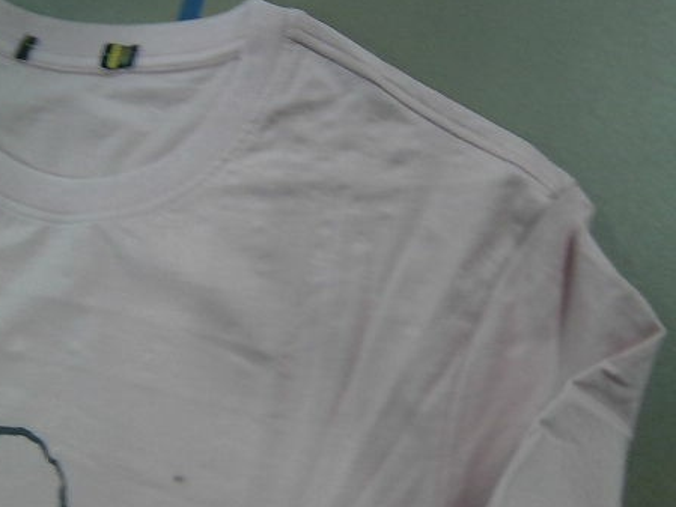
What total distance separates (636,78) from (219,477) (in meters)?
0.21

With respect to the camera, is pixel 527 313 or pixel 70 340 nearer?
pixel 527 313

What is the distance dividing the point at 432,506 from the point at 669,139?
156mm

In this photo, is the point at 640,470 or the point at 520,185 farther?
the point at 520,185

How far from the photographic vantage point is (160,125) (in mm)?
300

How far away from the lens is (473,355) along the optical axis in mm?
243

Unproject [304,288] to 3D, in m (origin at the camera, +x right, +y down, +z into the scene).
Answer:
(-0.013, 0.013, 0.265)

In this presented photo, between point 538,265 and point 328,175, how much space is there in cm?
8.8

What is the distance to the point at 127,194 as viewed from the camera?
29.4 cm

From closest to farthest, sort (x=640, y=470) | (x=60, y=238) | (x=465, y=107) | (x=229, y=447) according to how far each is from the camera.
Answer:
(x=640, y=470) < (x=229, y=447) < (x=465, y=107) < (x=60, y=238)

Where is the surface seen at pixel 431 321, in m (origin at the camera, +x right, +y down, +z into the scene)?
(0.034, 0.025, 0.250)

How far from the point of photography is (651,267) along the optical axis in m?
0.24

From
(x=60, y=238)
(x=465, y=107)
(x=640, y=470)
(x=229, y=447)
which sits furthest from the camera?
(x=60, y=238)

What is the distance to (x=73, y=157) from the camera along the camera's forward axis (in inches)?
12.01

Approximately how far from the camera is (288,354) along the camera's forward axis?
25.9 cm

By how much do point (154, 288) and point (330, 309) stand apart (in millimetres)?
73

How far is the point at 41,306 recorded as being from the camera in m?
0.29

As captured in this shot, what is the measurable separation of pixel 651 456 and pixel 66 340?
22.2cm

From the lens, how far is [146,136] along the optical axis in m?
0.30

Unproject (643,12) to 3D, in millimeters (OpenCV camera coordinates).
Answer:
(116, -92, 270)

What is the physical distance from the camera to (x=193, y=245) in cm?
28.1

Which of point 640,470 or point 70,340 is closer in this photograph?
point 640,470

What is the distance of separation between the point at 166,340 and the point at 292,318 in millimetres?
52
